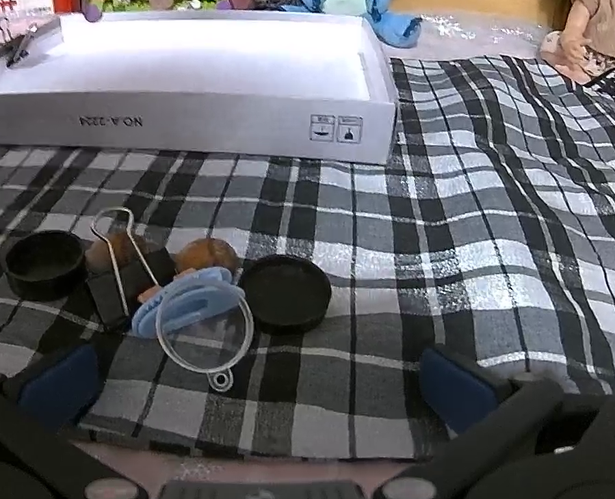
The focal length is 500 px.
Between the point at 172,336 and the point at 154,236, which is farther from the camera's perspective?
the point at 154,236

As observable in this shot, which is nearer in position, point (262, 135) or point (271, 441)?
point (271, 441)

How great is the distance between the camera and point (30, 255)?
0.586 feet

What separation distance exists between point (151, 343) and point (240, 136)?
0.134 m

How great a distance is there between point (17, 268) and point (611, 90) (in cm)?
51.7

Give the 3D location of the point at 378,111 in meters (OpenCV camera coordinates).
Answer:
(0.036, -0.069, 0.249)

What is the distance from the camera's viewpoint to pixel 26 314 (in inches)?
6.42

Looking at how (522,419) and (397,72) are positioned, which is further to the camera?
(397,72)

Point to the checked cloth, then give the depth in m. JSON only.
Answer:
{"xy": [575, 225], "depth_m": 0.234}

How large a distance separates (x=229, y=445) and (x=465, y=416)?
0.066 m

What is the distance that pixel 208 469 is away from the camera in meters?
0.130

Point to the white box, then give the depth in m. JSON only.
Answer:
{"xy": [159, 123], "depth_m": 0.255}

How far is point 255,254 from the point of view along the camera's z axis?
204 millimetres

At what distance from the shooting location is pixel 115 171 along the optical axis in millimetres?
247

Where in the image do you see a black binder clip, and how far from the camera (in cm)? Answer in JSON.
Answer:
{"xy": [122, 280], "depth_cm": 17.0}

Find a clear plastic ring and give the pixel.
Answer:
(203,334)

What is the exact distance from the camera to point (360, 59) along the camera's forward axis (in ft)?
1.350

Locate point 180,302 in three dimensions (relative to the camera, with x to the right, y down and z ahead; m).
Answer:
(-0.042, 0.018, 0.164)

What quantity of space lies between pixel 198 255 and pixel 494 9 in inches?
21.24

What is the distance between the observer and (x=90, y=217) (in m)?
0.213

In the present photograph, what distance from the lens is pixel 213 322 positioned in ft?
0.566
